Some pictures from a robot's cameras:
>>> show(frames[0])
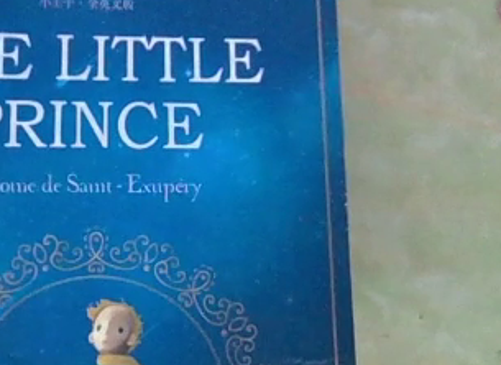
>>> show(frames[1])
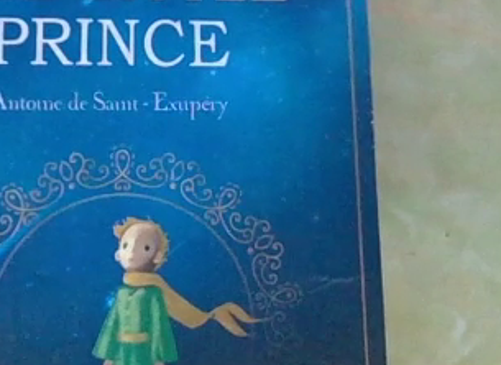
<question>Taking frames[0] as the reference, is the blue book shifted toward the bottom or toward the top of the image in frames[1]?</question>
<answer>Toward the top.</answer>
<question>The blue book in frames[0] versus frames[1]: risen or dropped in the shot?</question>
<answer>Dropped.</answer>
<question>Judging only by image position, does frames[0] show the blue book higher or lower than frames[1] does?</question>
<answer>Lower.</answer>
